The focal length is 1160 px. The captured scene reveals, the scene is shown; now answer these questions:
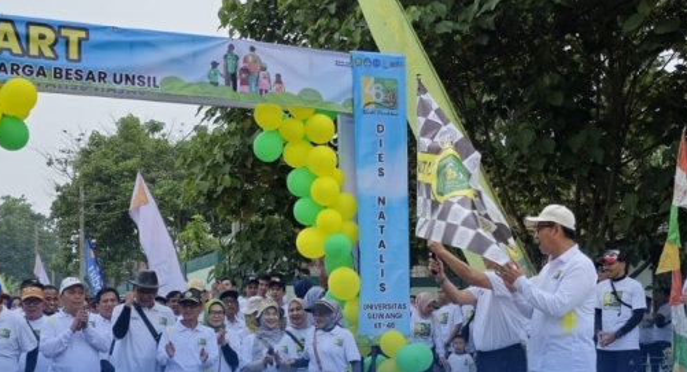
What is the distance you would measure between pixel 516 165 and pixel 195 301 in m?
4.78

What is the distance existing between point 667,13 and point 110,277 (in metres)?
30.9

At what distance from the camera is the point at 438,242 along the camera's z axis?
7388 millimetres

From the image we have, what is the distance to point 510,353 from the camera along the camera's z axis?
8.67 m

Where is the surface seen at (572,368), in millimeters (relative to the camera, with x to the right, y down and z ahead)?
(1344, 1071, 6772)

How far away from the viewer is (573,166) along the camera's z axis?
12.8 metres

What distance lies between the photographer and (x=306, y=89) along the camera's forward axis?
32.4 ft

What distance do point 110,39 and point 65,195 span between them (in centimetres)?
3382

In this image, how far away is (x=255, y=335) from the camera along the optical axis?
1040 centimetres

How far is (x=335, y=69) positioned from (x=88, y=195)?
106ft

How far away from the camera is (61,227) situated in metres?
43.0

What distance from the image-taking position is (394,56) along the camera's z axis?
10.0m

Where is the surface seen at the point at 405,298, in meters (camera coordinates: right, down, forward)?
(0.52, 0.95, 9.77)

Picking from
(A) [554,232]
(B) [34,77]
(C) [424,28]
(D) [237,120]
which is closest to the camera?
(A) [554,232]

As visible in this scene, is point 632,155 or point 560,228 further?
point 632,155

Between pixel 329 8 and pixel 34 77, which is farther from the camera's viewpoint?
pixel 329 8

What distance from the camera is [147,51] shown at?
9.25 m

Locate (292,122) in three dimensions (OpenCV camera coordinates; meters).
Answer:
(-0.46, -0.57, 10.49)

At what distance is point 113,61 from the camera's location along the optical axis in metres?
9.13

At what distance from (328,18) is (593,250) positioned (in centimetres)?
411

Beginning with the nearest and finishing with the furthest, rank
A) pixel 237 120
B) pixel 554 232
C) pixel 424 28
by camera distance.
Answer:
pixel 554 232, pixel 424 28, pixel 237 120

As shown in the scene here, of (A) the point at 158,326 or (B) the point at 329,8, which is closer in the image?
(A) the point at 158,326

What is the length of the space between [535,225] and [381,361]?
3276mm
